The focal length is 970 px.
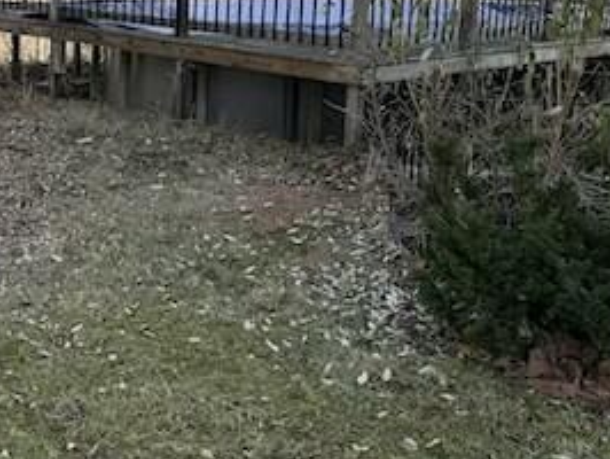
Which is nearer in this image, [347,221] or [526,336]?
[526,336]

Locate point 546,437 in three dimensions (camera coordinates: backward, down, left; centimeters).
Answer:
(-347, 67, -78)

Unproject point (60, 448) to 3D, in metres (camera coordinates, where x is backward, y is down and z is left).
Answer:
(-3.23, 0.72, 0.81)

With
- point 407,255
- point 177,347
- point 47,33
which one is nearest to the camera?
point 177,347

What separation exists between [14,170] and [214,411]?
3505 mm

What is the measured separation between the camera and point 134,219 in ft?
18.3

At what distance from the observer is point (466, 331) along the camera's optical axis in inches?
158

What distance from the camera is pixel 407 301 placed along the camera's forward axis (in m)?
4.59

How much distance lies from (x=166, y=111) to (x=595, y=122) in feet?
15.5

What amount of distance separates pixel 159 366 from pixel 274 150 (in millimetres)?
3587

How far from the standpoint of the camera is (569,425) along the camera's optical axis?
3.55m

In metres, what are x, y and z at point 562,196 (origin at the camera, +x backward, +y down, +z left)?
(-3.87, -0.14, -0.96)

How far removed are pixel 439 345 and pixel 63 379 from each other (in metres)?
1.53

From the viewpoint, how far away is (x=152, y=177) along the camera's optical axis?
6458 millimetres

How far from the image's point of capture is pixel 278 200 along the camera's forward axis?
602 cm

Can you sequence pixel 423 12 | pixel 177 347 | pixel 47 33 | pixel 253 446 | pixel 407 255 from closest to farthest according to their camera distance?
pixel 253 446
pixel 177 347
pixel 407 255
pixel 423 12
pixel 47 33

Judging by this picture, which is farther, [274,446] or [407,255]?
[407,255]

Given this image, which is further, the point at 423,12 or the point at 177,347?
the point at 423,12

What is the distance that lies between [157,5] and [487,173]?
4739 mm

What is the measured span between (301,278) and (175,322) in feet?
2.68

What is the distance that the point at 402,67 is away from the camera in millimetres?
6777

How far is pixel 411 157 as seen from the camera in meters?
6.13

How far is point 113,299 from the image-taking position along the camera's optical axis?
4.45m
